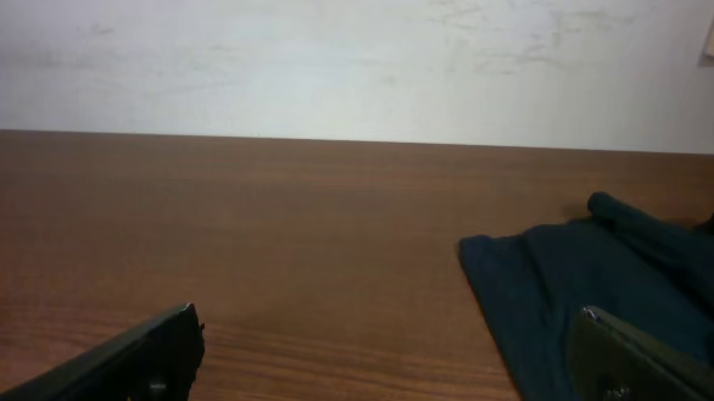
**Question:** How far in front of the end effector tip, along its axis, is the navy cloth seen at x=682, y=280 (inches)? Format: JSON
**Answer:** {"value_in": 7.7}

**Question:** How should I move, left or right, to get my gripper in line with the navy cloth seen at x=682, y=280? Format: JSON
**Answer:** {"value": "right"}

